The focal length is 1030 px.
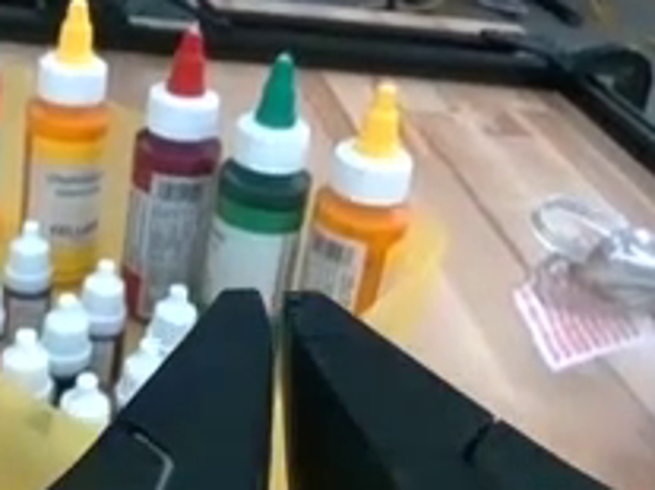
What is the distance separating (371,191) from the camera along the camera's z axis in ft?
1.17

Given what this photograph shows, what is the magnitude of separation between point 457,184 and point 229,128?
13.9 centimetres

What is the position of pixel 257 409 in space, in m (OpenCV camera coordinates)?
(-0.005, 0.012, 0.079)

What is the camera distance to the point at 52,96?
390 millimetres

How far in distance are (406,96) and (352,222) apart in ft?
1.29

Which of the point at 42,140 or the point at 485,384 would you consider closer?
the point at 42,140

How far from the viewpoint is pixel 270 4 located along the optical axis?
2.702ft

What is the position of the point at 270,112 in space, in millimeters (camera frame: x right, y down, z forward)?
(-21, -47, 365)

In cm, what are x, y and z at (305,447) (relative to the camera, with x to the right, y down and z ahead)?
(-0.2, 1.8, 9.6)

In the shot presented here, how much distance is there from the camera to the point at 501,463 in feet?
0.24

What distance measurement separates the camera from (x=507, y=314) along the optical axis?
0.48 meters

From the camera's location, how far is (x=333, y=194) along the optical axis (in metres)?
0.36

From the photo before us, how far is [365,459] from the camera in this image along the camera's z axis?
79 millimetres

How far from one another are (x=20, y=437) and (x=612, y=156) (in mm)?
512

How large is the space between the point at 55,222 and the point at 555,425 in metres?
0.21

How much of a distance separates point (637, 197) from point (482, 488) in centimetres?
59.7

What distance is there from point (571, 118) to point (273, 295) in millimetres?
426

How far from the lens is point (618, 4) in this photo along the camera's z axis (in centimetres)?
469.7

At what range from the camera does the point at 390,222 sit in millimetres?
364
